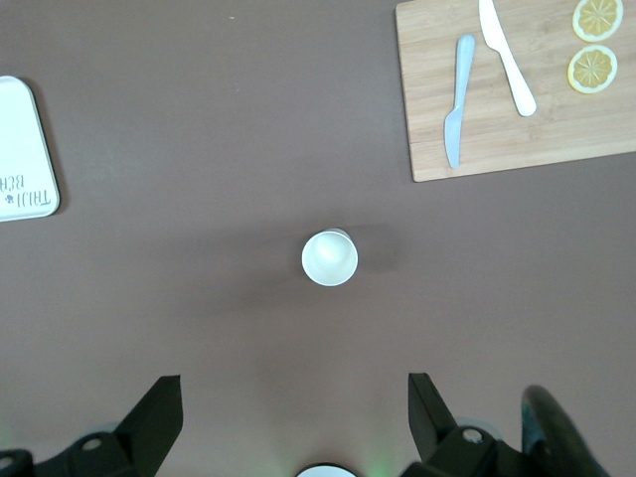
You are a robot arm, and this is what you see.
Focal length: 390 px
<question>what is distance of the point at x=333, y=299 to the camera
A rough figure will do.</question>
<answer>62 centimetres.</answer>
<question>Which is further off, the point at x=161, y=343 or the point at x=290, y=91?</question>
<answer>The point at x=161, y=343.</answer>
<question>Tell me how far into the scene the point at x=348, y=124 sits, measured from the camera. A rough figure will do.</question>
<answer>56 centimetres.</answer>
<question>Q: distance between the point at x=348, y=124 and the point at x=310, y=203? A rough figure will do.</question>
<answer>13 centimetres.</answer>
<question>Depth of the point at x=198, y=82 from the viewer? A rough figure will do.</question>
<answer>57 centimetres.</answer>
